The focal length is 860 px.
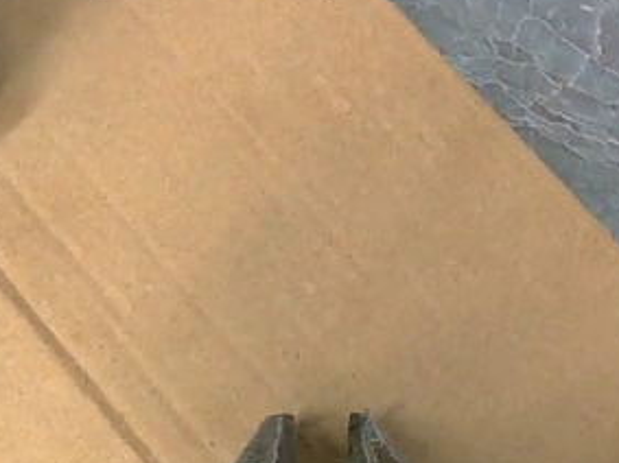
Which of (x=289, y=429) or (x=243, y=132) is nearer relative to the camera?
(x=289, y=429)

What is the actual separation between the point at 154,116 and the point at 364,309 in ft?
0.176

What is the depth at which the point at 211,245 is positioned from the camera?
158 mm

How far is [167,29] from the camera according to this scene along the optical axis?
0.168 meters

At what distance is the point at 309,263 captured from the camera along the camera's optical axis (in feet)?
0.511

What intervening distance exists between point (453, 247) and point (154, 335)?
0.185 feet

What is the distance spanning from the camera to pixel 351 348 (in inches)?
5.97

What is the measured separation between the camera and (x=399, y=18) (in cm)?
16.4

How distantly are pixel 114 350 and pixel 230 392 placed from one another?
23 millimetres

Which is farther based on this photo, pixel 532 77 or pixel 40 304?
pixel 532 77

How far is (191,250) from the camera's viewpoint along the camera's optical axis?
0.519 feet

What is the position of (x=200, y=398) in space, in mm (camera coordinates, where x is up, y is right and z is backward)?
(-30, -20, -152)

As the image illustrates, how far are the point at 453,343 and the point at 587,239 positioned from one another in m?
0.030

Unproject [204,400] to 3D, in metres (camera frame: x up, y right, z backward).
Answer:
(-0.031, -0.019, -0.152)

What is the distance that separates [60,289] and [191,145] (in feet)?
0.119

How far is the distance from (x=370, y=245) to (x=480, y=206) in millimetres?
21

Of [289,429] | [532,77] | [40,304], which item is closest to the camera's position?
[289,429]

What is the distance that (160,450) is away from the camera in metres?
0.151

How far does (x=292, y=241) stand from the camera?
15.7cm

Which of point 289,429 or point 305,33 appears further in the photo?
point 305,33

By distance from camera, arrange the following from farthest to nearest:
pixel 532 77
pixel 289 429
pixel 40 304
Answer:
pixel 532 77 > pixel 40 304 > pixel 289 429

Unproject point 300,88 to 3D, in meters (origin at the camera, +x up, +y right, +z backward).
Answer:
(0.026, -0.002, -0.163)

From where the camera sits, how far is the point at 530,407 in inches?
5.76
